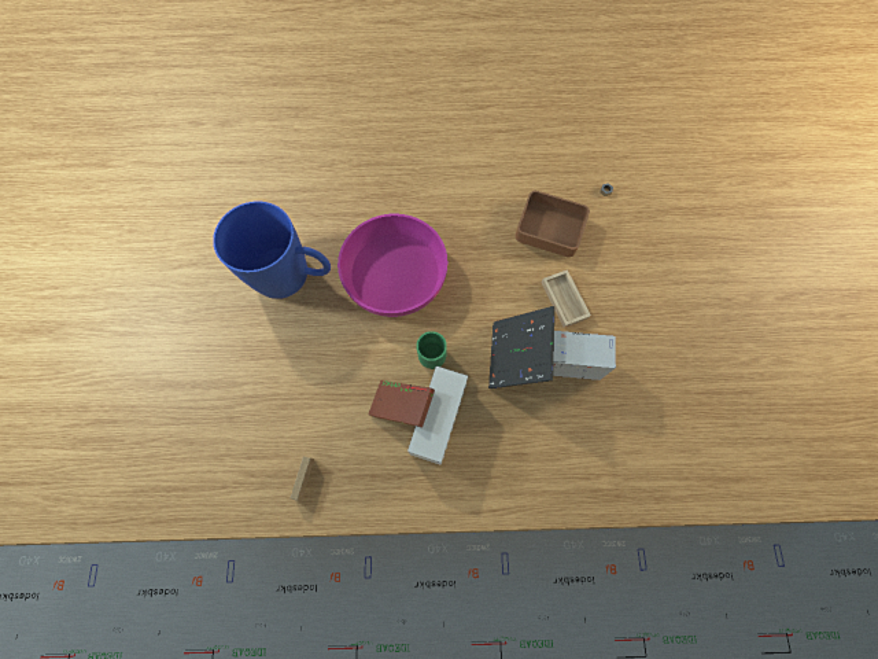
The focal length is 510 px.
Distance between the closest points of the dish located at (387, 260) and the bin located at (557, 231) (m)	0.108 meters
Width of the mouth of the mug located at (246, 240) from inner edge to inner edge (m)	0.093 meters
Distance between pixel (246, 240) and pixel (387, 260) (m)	0.192 meters
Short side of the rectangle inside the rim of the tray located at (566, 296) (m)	0.029 meters
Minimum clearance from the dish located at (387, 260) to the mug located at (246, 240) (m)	0.010 meters
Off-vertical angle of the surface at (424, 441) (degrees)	90°
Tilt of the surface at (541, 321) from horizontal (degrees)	49°
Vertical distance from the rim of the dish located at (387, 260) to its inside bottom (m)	0.034 meters
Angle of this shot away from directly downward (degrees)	19°
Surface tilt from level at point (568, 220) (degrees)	1°
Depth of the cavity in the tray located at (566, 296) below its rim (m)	0.008 meters
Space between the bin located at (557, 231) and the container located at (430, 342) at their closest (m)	0.192 meters
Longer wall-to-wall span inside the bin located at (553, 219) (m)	0.084 meters
